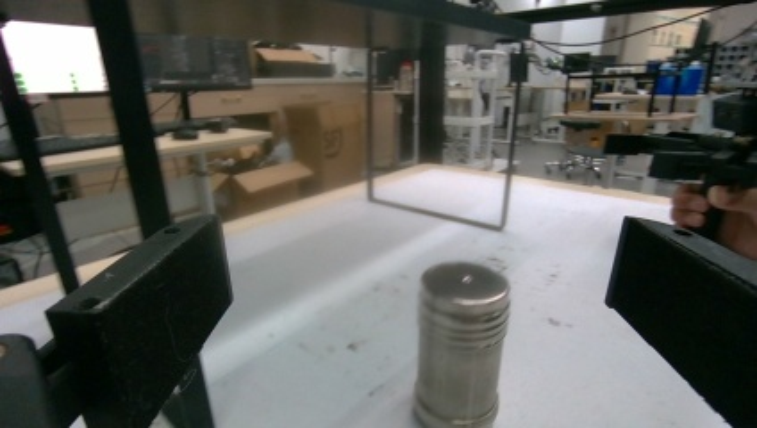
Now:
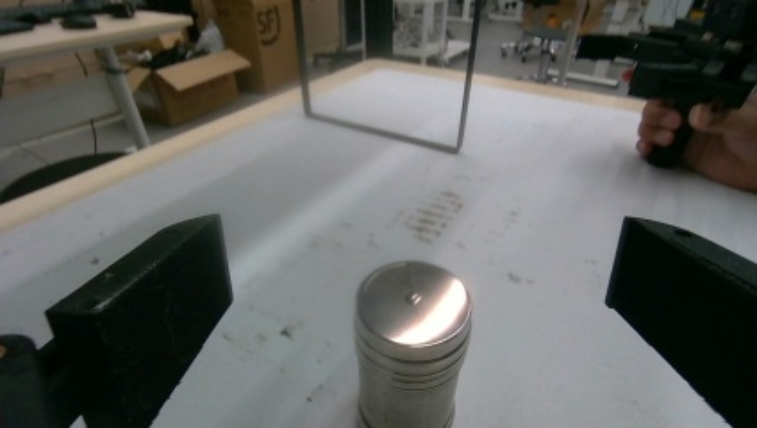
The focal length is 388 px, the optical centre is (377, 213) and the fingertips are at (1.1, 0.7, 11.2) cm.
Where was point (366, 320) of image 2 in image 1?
[431, 287]
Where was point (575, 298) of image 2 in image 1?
[612, 340]
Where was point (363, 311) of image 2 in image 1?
[429, 283]
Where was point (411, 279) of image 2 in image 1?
[463, 269]
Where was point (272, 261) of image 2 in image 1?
[339, 298]
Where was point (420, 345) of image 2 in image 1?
[470, 302]
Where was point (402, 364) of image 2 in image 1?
[456, 322]
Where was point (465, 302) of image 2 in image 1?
[503, 286]
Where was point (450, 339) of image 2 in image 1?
[493, 302]
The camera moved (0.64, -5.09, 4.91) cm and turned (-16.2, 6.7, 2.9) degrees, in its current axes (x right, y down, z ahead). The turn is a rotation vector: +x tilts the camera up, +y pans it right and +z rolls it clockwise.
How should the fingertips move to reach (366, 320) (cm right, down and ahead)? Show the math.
Match in image 1: (431, 287)
Lens distortion: small
With the camera's turn undone = (431, 287) rotated by (16.2, -6.7, -2.9) degrees = (385, 174)
Disparity in y = 174 − 320 = -146 px
Pixels from centre = 174 − 213 = -39 px
Depth = (focal length × move down − pixels from centre × move ahead) / disparity = (388 × (-5.09) − (-39) × 4.91) / (-146) = (-1974.92 − (-191.49)) / (-146) = -1783.43 / (-146) = 12.2 cm
Right of the camera = (x − centre x) × depth / focal length = (366 − 377) × 12.2 / 388 = -0.3 cm
Down from the camera = (y − centre y) × depth / focal length = (320 − 213) × 12.2 / 388 = 3.4 cm
Offset = (right, down, depth) − fingertips = (-0.3, 3.4, 12.2) − (1.1, 0.7, 11.2) = (-1.4, 2.7, 1.0) cm
Between the fingers? no
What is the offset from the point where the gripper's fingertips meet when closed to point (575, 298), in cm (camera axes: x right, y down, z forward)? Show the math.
Match in image 1: (612, 340)
Lens distortion: small
With the camera's turn undone = (612, 340) rotated by (16.2, -6.7, -2.9) degrees = (548, 212)
Disparity in y = 212 − 298 = -86 px
Pixels from centre = 212 − 213 = -1 px
Depth = (focal length × move down − pixels from centre × move ahead) / disparity = (388 × (-5.09) − (-1) × 4.91) / (-86) = (-1974.92 − (-4.91)) / (-86) = -1970.01 / (-86) = 22.9 cm
Right of the camera = (x − centre x) × depth / focal length = (575 − 377) × 22.9 / 388 = 11.7 cm
Down from the camera = (y − centre y) × depth / focal length = (298 − 213) × 22.9 / 388 = 5.0 cm
Offset = (right, down, depth) − fingertips = (11.7, 5.0, 22.9) − (1.1, 0.7, 11.2) = (10.6, 4.3, 11.7) cm
Between the fingers? no
